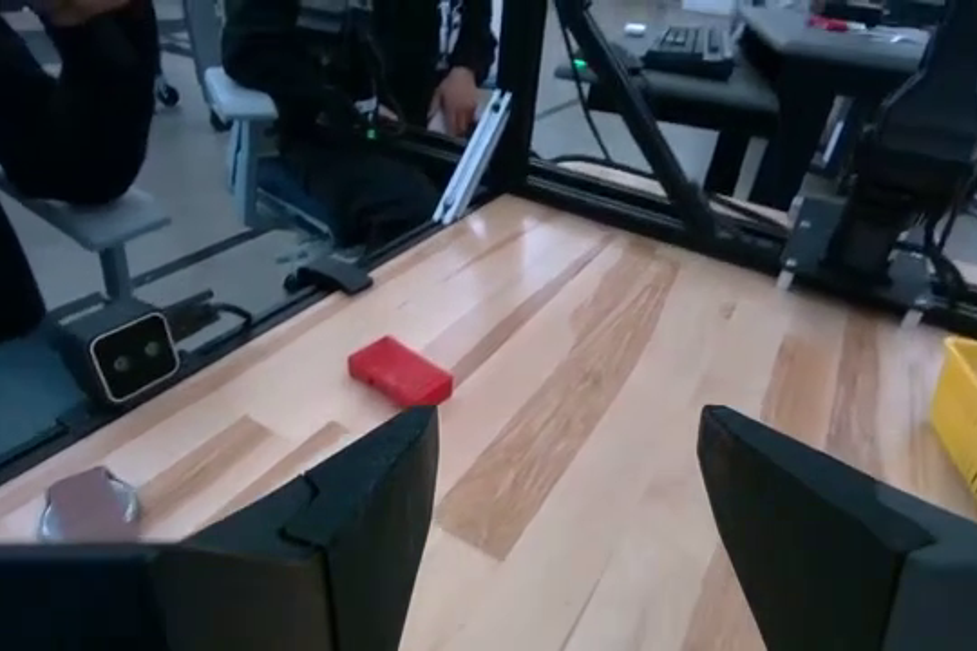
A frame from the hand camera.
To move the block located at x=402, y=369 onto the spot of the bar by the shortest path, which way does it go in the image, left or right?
left
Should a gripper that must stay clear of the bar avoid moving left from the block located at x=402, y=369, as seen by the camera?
yes
